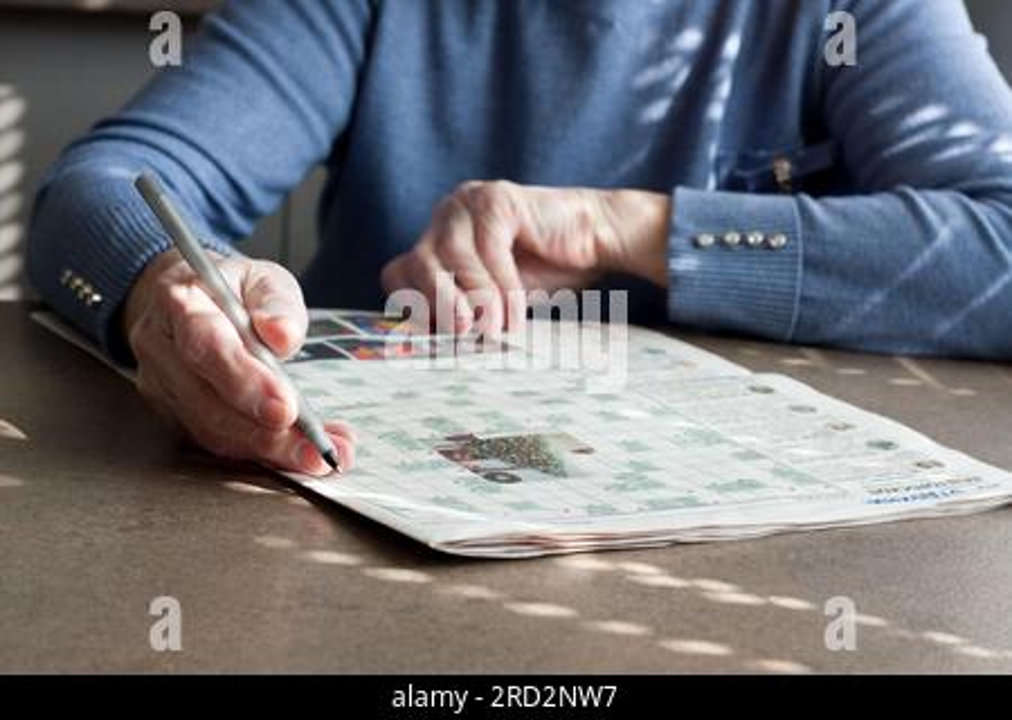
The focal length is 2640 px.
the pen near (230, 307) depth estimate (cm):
97.5
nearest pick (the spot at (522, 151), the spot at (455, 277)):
spot at (455, 277)
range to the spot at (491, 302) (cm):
117.2
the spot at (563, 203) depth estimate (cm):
122.4
